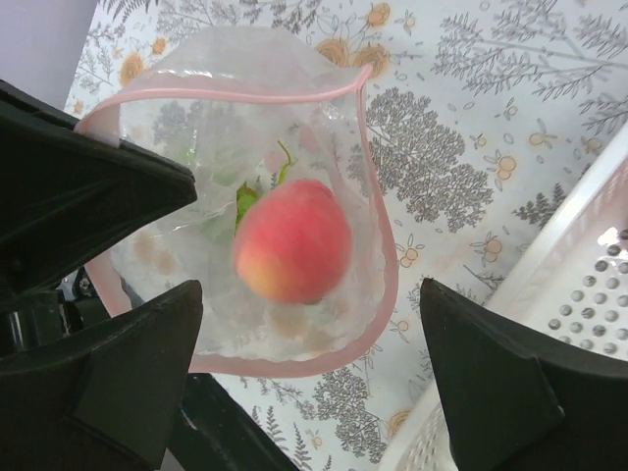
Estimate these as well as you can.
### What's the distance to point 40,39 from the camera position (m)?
0.522m

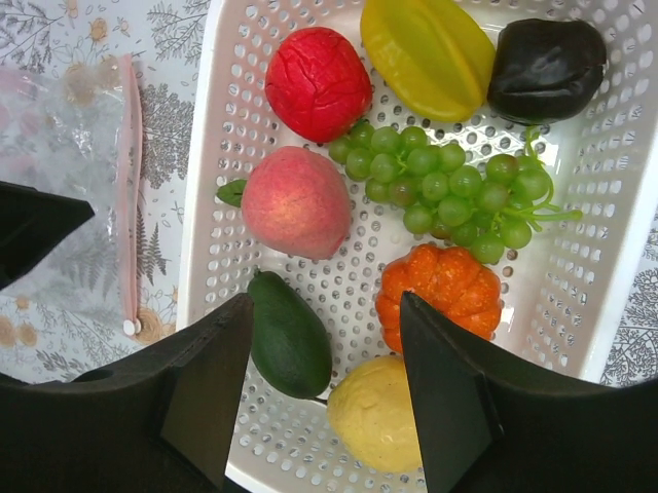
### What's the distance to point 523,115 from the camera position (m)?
0.223m

